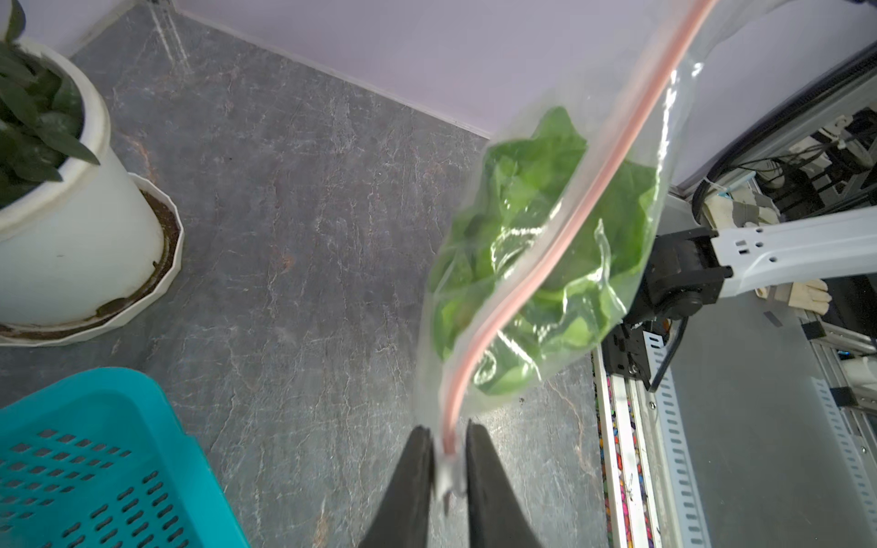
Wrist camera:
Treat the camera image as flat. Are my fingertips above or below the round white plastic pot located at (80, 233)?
In the camera image, the fingertips are below the round white plastic pot located at (80, 233).
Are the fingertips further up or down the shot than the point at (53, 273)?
The fingertips are further down in the shot.
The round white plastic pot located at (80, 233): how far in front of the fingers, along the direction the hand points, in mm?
Looks like 134 mm.
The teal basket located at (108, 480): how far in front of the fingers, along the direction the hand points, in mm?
Looks like 76 mm.
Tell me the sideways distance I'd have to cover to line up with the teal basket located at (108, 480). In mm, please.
250 mm left or so.
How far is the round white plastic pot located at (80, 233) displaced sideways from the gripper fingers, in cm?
Probably 24.5 cm left.
